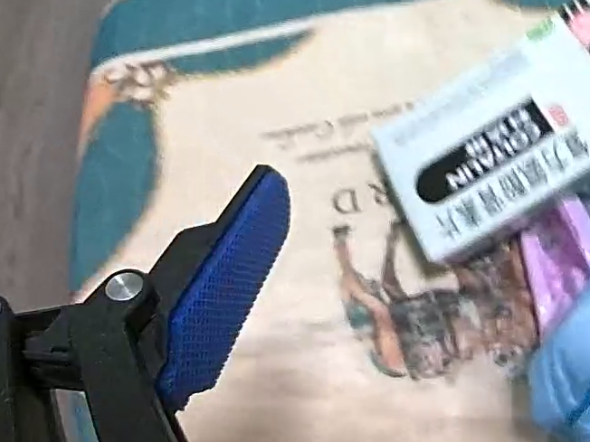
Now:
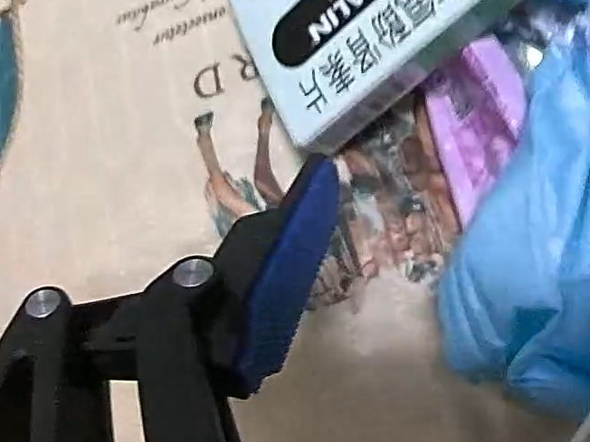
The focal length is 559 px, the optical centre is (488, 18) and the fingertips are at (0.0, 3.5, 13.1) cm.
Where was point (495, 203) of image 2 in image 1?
[581, 309]
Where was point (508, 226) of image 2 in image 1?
out of view
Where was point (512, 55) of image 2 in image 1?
out of view
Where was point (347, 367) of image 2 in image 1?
[436, 424]
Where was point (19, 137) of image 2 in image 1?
[157, 214]
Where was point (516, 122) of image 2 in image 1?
out of view
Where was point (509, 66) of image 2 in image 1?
[587, 219]
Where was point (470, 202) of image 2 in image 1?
[548, 312]
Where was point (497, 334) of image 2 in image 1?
[573, 397]
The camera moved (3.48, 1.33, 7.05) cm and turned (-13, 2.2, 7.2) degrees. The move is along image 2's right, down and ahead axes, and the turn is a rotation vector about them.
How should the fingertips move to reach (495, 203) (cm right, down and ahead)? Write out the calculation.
Same point in image 1: (581, 309)
Lens distortion: too large to triangulate
Estimated depth ~ 12.9 cm
Right of the camera ~ 0.2 cm
Down from the camera ~ 4.5 cm
Offset = (right, down, depth) - fingertips = (0.2, 4.5, 12.9) - (0.0, 3.5, 13.1) = (0.2, 1.0, -0.2) cm
Between the fingers? yes
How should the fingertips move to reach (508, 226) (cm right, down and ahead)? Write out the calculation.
Same point in image 1: out of view, so can't triangulate
Estimated depth ~ 12.4 cm
Right of the camera ~ 0.5 cm
Down from the camera ~ 4.9 cm
Offset = (right, down, depth) - fingertips = (0.5, 4.9, 12.4) - (0.0, 3.5, 13.1) = (0.5, 1.4, -0.7) cm
Between the fingers? maybe
